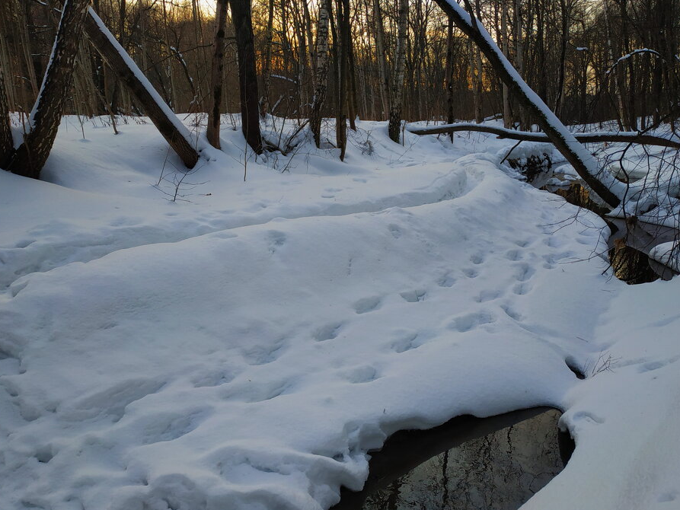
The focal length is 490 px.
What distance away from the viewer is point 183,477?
7.58 feet

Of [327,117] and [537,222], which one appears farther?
[327,117]

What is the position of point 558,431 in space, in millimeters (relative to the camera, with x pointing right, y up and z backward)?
(1350, -1084, -3063)

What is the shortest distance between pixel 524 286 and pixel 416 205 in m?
1.98

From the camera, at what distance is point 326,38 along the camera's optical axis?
839 centimetres

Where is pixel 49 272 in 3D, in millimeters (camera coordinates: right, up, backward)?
(-2042, -122, -3501)

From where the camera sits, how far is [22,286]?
339 centimetres

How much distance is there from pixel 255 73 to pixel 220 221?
3491 millimetres

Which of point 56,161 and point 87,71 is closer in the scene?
point 56,161

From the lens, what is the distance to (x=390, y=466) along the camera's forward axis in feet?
9.30

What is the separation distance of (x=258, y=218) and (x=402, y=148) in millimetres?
7473

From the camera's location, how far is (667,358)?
129 inches

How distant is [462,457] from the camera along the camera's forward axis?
9.66ft

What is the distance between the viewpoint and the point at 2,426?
2643 millimetres

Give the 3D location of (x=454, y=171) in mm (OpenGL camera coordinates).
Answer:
(1859, 1351, -7865)

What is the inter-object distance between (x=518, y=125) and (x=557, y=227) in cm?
1157

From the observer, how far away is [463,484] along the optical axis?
276 cm

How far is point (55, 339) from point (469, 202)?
4.96m

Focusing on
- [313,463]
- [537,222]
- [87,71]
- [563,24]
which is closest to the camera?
[313,463]

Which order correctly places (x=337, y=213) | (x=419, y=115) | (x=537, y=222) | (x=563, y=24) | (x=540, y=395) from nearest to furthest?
(x=540, y=395) < (x=337, y=213) < (x=537, y=222) < (x=563, y=24) < (x=419, y=115)

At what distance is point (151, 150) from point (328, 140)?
135 inches

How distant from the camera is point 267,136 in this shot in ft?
26.2

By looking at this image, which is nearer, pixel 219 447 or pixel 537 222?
pixel 219 447
